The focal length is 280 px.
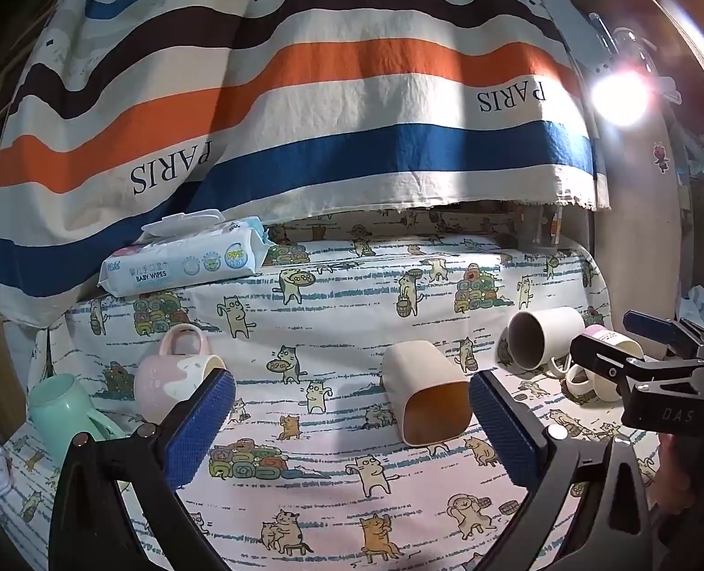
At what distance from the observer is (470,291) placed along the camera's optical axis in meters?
0.34

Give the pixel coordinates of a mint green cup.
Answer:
(61, 414)

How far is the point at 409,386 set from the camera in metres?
0.22

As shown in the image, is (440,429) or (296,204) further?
(296,204)

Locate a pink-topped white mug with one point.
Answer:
(627, 345)

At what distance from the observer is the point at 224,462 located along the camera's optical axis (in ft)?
0.64

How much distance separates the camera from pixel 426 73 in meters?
0.28

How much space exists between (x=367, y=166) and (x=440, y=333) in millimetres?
233

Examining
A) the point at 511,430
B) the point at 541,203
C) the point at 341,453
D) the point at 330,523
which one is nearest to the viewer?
the point at 511,430

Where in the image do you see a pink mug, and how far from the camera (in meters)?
[174,373], 0.220 meters

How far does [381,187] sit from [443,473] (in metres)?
0.32

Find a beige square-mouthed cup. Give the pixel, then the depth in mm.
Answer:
(426,395), 216 mm

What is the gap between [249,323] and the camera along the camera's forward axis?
0.948ft

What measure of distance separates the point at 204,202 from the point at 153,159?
0.10 m

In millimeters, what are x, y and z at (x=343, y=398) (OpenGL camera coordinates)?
(-10, -134, -311)

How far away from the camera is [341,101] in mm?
302

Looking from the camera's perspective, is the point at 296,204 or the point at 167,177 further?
the point at 296,204

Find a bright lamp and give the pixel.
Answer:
(618,99)

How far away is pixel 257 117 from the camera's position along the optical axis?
27.9cm

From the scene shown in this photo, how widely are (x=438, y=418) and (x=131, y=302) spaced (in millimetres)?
353

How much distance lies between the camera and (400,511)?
0.15 m

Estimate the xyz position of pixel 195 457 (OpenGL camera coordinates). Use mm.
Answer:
(-52, -57, -68)
